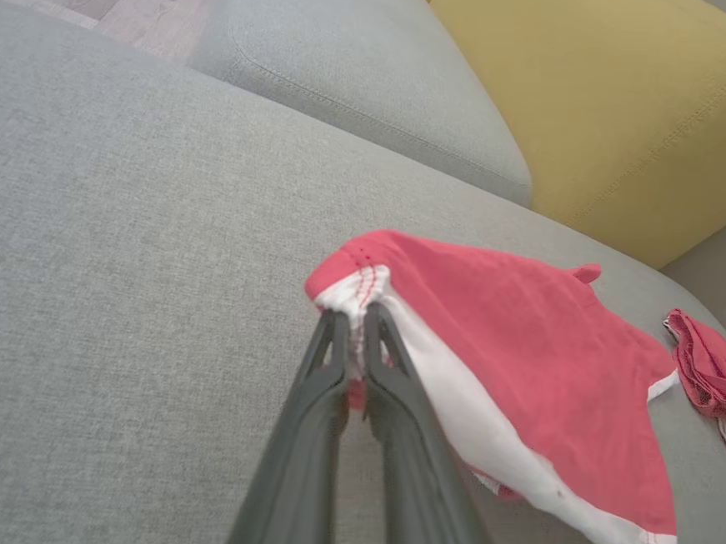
Input: What is the range offset of the spot at pixel (117, 99) behind the spot at pixel (529, 538)?
Output: 2 inches.
Input: What is the range offset of the spot at pixel (377, 170) behind the spot at pixel (355, 465)?
[A] 7 inches
[B] 12 inches
Output: [A]
Input: What is the range offset of the yellow cushion at (621, 87) behind the spot at pixel (408, 418)?
[A] 11 inches
[B] 23 inches
Output: [B]
Input: What is the range offset of the spot at pixel (686, 111) behind the spot at pixel (674, 531)?
[A] 36 inches
[B] 8 inches
[C] 13 inches
[D] 22 inches
Output: [C]
Input: Calculate the distance from the yellow cushion at (621, 87) to the spot at pixel (117, 99).
[A] 29 inches
[B] 50 inches
Output: [A]
